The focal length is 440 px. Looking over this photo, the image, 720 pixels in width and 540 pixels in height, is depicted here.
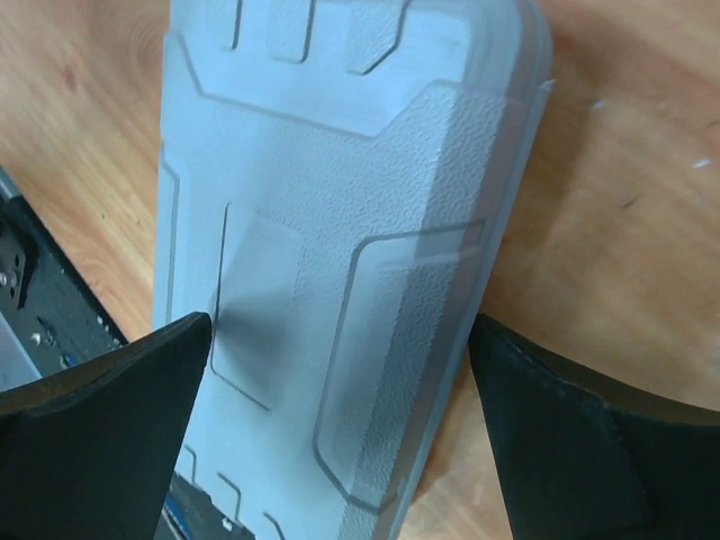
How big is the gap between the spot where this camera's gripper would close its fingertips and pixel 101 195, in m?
0.202

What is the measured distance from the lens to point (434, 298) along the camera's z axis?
4.28 inches

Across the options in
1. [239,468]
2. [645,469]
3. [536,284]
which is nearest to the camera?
[645,469]

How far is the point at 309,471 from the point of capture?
0.139 m

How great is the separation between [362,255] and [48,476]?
7.7 centimetres

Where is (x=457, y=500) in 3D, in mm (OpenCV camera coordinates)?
(39, 91, 170)

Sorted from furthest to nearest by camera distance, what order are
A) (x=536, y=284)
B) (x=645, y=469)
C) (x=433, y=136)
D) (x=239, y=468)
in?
(x=239, y=468) → (x=536, y=284) → (x=433, y=136) → (x=645, y=469)

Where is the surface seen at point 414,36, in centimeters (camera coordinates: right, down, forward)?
(1.3, -5.1, 9.6)

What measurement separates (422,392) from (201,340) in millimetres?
73

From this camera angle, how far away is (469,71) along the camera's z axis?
9.2cm

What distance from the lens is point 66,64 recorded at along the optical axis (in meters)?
0.260

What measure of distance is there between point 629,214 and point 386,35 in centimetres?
8.2

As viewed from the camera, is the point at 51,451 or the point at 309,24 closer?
the point at 51,451

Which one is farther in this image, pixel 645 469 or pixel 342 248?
pixel 342 248

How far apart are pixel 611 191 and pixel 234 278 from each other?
0.379ft

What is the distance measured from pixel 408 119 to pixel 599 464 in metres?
0.077

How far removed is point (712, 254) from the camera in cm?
11.2

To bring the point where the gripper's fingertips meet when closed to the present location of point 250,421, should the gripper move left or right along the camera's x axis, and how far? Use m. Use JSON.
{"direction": "left", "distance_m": 0.030}

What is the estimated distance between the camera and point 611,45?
0.115 metres

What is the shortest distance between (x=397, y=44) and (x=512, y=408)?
0.092 meters

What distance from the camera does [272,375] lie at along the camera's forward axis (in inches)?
5.53

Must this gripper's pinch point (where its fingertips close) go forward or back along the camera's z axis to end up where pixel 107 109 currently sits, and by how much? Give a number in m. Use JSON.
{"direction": "forward", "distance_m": 0.097}

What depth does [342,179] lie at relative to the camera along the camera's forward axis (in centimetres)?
11.2

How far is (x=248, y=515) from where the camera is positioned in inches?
6.36

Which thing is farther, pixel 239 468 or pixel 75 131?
pixel 75 131

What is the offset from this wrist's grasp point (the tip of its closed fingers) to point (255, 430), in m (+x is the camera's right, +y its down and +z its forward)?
(-0.028, 0.037, 0.001)

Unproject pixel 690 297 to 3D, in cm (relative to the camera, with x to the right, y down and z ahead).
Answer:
(9.0, 0.8, 11.7)
